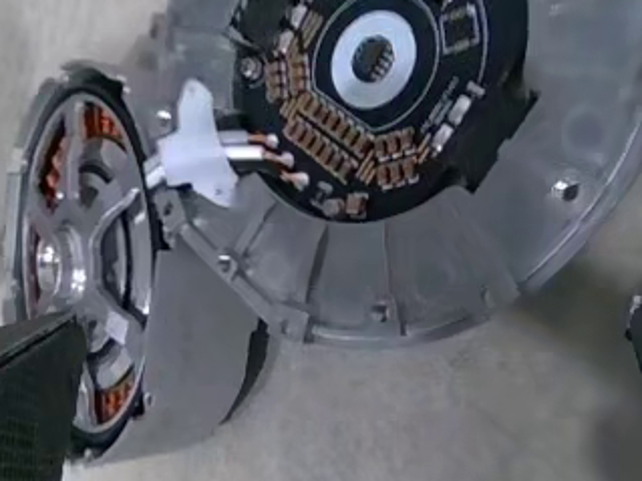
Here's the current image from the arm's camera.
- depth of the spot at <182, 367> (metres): 0.151
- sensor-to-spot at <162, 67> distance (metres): 0.142
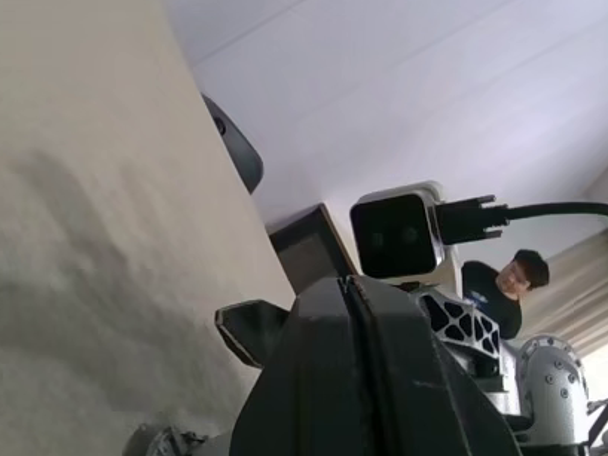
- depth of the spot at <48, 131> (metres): 0.315
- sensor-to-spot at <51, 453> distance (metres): 0.188
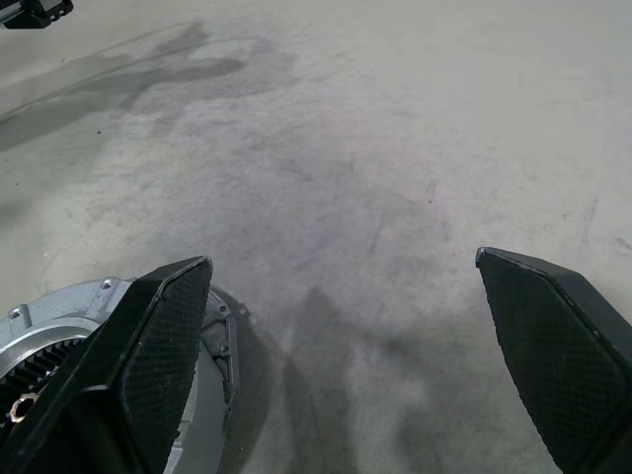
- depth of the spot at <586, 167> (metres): 0.181
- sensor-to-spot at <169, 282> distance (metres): 0.079
